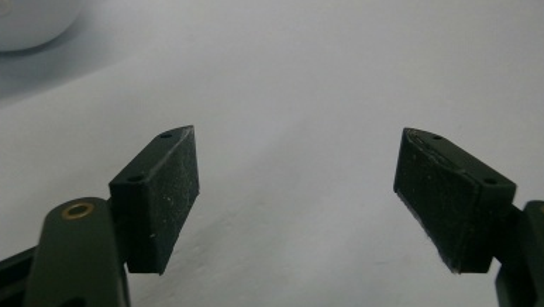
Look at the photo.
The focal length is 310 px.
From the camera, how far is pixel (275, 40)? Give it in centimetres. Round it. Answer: 21
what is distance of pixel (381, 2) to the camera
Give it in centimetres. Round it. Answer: 26
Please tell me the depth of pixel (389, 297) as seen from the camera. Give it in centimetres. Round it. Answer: 14
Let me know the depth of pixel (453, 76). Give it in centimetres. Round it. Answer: 23
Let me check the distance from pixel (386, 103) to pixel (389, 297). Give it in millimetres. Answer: 121
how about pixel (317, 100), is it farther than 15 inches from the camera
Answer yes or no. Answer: no
